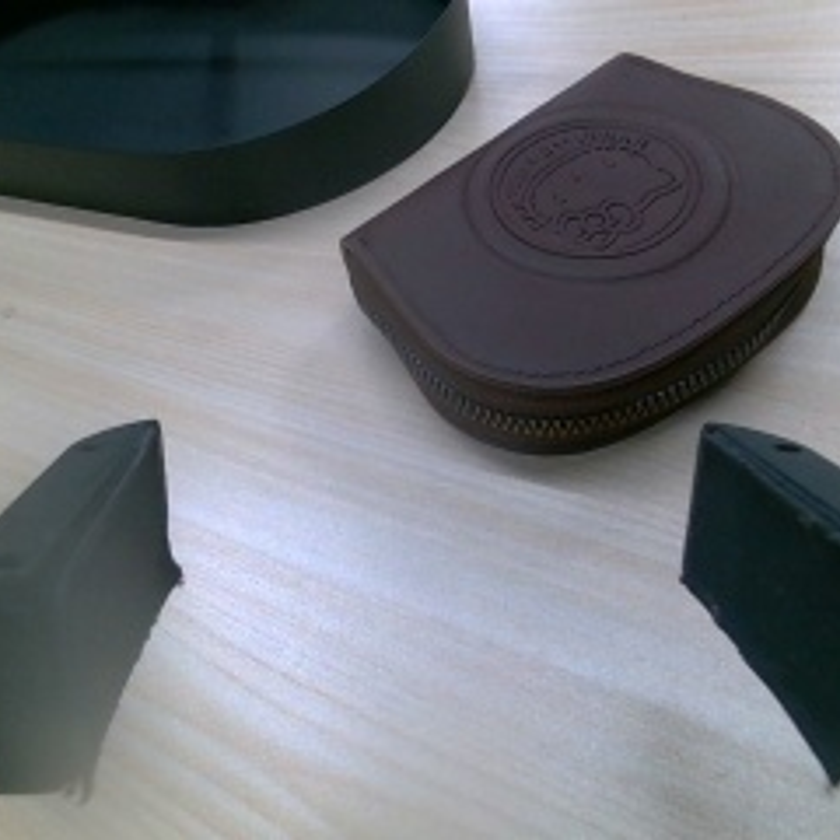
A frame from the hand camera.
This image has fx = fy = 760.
How much is the width of the brown leather coin pouch near (589, 271) in inches? Leave out the unit.

4.2

Can you tell how far the tray near (187, 113) is from the camera in inches? Leave out the unit.

11.9

Work out how far the brown leather coin pouch near (589, 271) is from the camera's viewpoint. Give it in inches. Leave out the unit.

6.5

